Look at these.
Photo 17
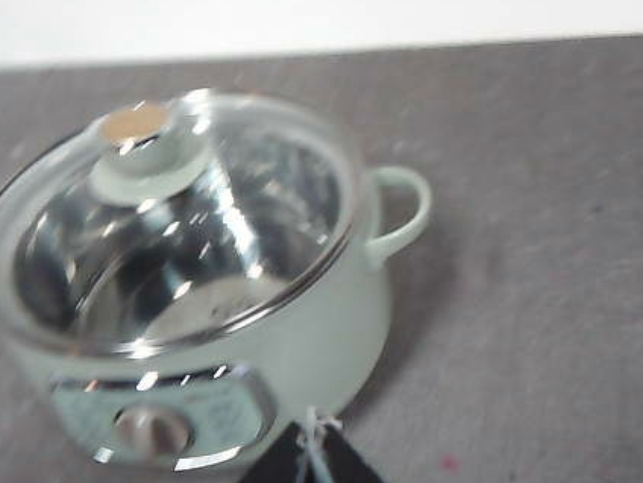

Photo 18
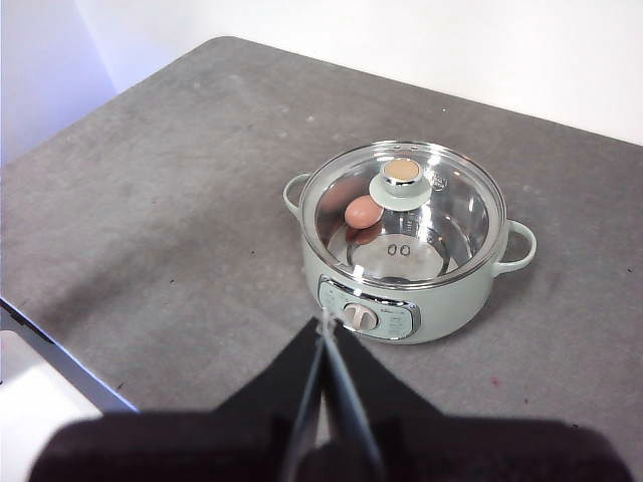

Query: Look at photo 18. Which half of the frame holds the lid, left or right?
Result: Right.
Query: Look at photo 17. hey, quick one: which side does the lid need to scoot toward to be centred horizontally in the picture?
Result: Right.
